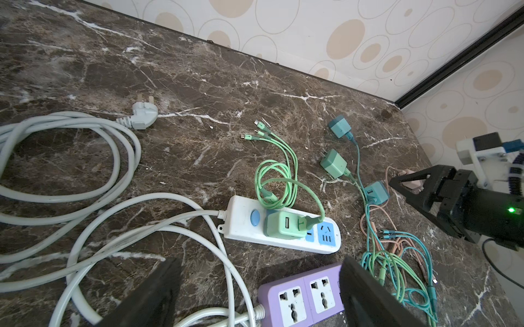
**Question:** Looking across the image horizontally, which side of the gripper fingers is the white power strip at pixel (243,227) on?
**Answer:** Left.

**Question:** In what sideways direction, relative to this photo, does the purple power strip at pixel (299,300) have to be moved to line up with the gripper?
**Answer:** Left.

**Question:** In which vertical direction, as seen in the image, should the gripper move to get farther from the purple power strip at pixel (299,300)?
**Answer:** Up.

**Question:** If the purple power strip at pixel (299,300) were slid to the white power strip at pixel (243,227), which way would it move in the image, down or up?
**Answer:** Up.

